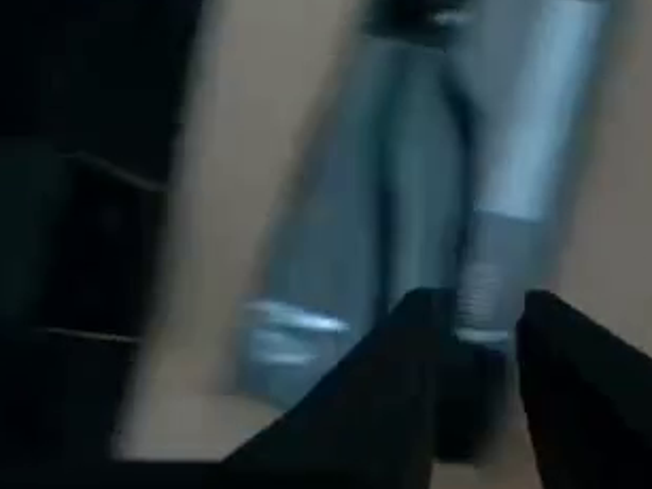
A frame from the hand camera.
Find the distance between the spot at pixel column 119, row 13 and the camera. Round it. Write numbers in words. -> nine inches
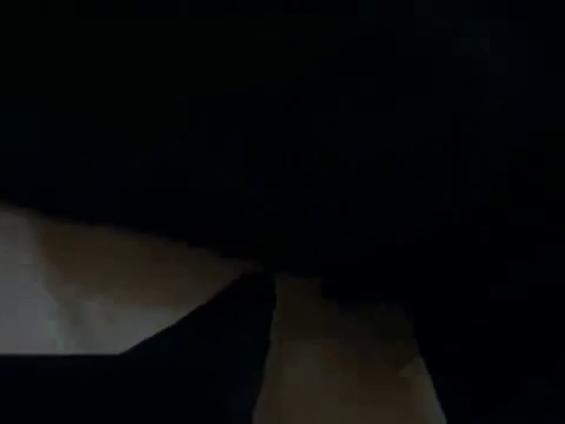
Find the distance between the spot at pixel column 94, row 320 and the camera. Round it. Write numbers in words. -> five inches
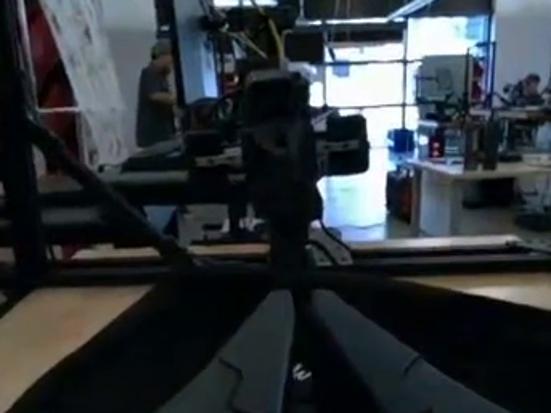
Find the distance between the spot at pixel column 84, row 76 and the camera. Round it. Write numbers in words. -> ninety-six inches
